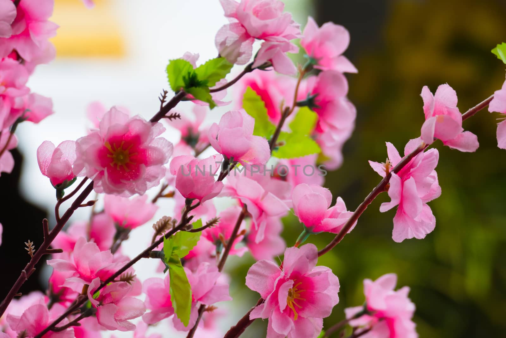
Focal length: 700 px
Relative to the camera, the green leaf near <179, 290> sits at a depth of 29 cm.
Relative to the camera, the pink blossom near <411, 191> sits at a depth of 28 cm.
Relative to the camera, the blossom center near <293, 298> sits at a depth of 29 cm.
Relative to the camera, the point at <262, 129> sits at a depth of 36 cm.
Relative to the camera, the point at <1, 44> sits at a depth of 32 cm.
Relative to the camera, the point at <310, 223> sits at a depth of 30 cm.
